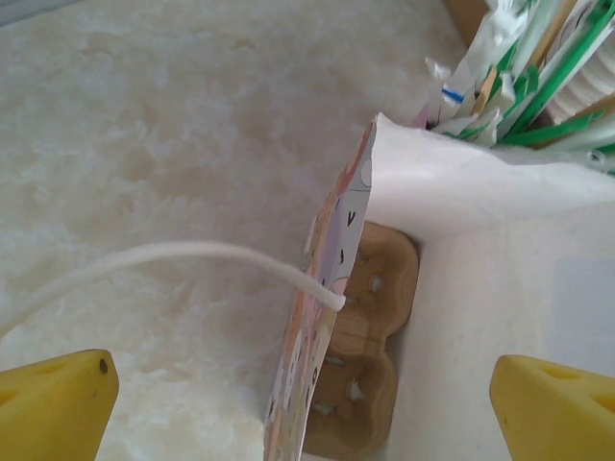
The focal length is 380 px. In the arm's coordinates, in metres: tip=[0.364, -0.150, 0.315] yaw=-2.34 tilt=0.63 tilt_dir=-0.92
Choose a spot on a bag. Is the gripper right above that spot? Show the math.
Bag: pixel (480, 289)
Where the gripper would land: (269, 316)
Error right in the picture: about 0.138 m
Error up in the picture: about 0.025 m
Picture right, in the arm's axes = (cos(yaw), sin(yaw)) = (cos(-2.34), sin(-2.34)) = (-0.696, -0.718)
Picture up, in the arm's axes = (-sin(yaw), cos(yaw)) = (0.718, -0.696)
Move = error right * picture right + error up * picture up = 0.138 * (-0.696, -0.718) + 0.025 * (0.718, -0.696) = (-0.078, -0.116) m
New position = tip + move = (0.364, -0.150) + (-0.078, -0.116) = (0.286, -0.266) m
Distance to move = sqrt((-0.078)^2 + (-0.116)^2) = 0.140 m
Lined up (within 0.02 m)? 0.140 >= 0.02, so no
